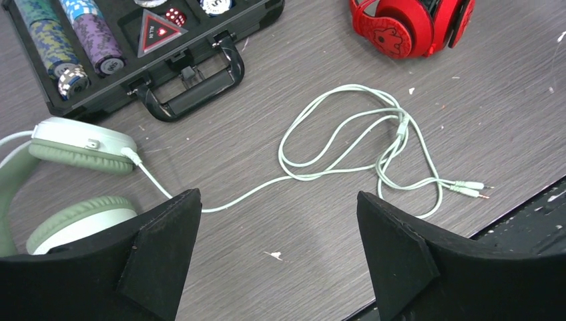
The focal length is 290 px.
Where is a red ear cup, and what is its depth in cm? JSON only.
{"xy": [462, 20], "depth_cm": 33.2}
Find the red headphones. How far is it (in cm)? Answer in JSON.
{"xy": [415, 26], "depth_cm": 33.1}
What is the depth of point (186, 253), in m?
0.124
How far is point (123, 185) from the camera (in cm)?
37.3
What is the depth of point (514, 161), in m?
0.363
